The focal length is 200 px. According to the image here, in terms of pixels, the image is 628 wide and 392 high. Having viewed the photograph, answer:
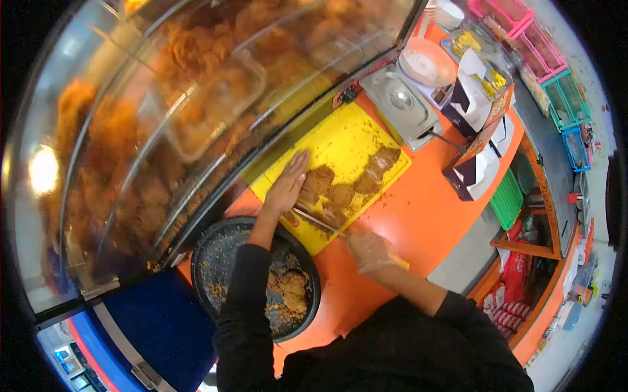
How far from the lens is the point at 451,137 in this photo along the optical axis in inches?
17.49

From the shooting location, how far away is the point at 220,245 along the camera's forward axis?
0.476 m

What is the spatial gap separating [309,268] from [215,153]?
1.053 feet

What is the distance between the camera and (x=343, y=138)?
0.474 m

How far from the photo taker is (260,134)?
0.363 meters

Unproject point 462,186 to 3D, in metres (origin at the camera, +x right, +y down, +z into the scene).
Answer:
(0.386, -0.037, 0.416)

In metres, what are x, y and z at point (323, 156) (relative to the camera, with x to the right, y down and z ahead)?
(0.023, -0.110, 0.479)

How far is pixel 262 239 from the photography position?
1.223 ft

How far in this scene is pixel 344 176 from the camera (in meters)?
0.472

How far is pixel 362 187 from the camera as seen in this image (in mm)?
447

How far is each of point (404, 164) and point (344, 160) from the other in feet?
0.510

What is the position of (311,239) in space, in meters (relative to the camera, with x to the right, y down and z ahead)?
(-0.005, 0.092, 0.478)

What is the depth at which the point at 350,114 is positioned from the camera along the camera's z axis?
476 mm

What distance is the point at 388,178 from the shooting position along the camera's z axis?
466 mm
